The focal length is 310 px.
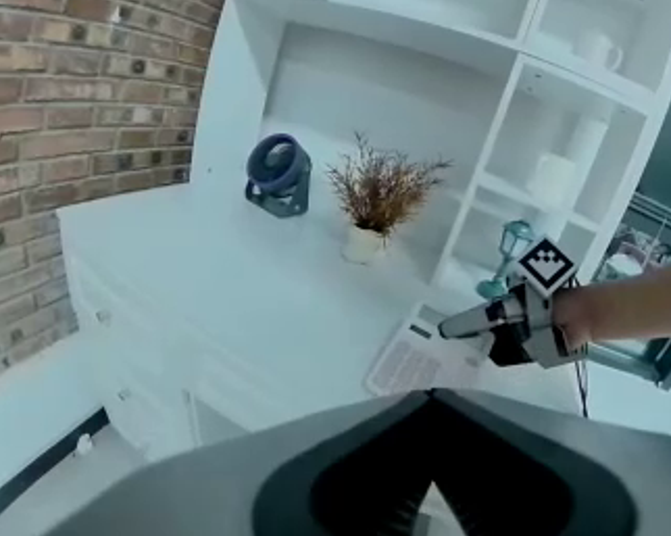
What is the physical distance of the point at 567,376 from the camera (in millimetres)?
453

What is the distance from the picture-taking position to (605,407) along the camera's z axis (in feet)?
2.902

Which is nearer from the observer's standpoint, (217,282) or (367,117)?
(217,282)

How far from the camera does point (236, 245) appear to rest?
64.4 cm

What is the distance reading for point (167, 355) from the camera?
0.507 meters

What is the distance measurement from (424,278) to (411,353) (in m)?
0.316

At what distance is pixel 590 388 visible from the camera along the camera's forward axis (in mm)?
968

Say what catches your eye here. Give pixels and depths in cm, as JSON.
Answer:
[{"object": "calculator", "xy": [409, 359], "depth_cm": 39.2}]

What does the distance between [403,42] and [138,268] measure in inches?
30.30

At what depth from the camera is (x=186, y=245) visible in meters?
0.602

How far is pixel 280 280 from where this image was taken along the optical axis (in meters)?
0.569

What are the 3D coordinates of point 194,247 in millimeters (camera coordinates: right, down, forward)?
(-268, -37, 602)

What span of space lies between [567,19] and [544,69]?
33.5 cm

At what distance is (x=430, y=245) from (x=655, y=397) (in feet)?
4.336

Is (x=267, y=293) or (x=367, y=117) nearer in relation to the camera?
(x=267, y=293)

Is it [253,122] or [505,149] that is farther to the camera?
[253,122]

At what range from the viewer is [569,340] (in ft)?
1.014

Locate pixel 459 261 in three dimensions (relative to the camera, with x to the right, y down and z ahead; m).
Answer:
(0.331, -0.014, 0.798)
